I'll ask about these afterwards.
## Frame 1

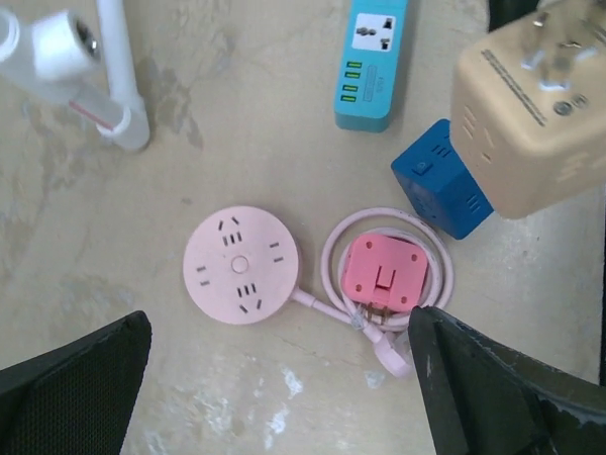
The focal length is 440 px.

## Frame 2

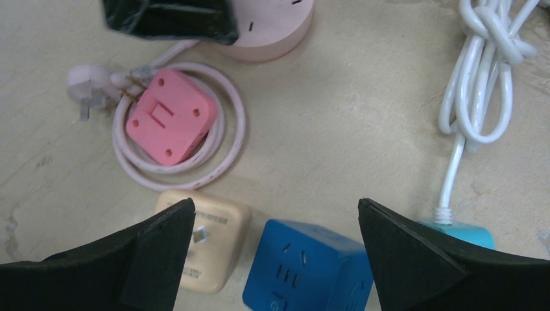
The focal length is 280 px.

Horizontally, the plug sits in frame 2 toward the left.
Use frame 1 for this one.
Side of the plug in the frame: right.
